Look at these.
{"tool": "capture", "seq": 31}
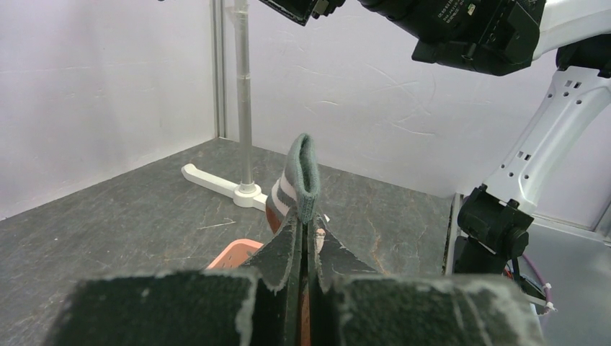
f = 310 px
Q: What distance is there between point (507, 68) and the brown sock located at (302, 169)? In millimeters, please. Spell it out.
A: two hundred thirty-two millimetres
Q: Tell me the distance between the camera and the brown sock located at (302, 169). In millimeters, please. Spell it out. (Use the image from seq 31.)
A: one hundred forty-two millimetres
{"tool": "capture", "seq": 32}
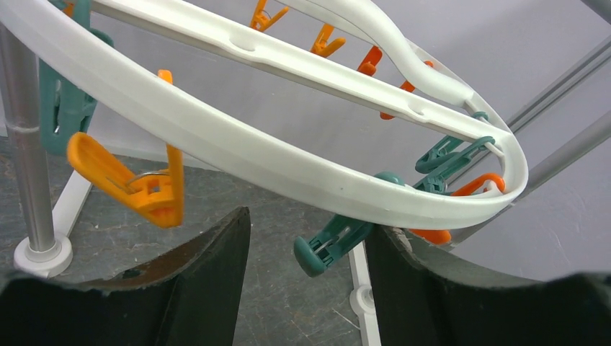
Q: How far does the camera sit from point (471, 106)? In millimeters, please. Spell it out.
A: two hundred forty-six millimetres
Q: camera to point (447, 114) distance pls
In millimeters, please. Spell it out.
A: one hundred eighty-eight millimetres
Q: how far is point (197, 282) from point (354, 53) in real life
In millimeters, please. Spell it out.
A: five hundred forty millimetres
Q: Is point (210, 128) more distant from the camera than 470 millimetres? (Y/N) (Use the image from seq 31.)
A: Y
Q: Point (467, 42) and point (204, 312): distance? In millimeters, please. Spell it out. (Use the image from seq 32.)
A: six hundred fifty-eight millimetres
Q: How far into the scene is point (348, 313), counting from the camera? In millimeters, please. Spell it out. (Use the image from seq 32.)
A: five hundred eighty-nine millimetres
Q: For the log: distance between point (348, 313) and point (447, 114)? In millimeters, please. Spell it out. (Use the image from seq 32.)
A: five hundred two millimetres
